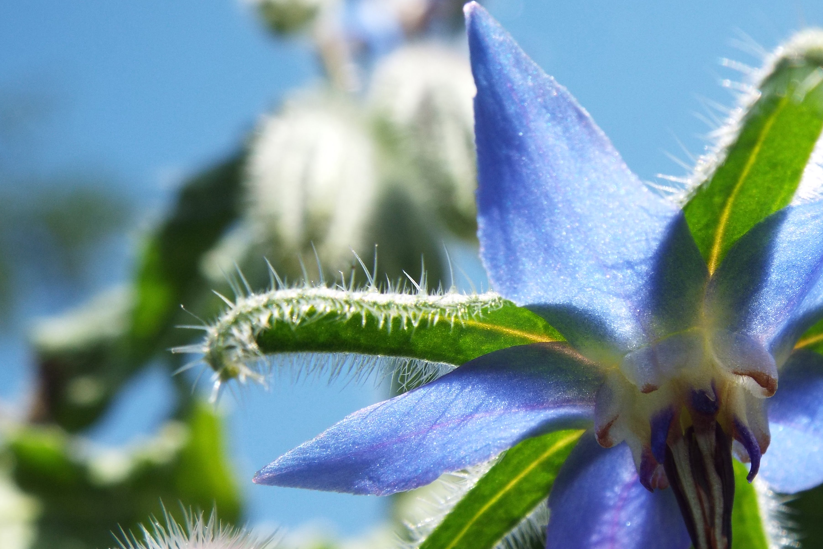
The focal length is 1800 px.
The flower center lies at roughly 6.1 centimetres from the camera.
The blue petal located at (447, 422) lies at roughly 6.0 centimetres from the camera.
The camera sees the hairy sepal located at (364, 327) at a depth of 6.0 centimetres.
